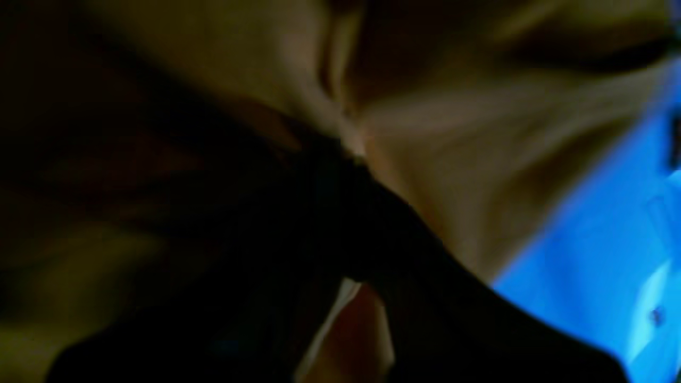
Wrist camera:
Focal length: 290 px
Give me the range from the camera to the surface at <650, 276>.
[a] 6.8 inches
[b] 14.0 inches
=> [b] 14.0 inches
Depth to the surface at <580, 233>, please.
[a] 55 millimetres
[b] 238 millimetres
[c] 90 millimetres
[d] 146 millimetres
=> [b] 238 millimetres
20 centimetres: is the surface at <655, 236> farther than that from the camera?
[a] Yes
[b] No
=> [a] Yes
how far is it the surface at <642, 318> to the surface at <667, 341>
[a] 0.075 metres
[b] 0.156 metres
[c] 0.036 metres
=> [b] 0.156 metres
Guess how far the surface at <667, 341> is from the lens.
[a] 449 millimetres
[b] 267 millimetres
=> [a] 449 millimetres
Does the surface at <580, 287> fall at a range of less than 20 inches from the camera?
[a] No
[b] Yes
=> [b] Yes
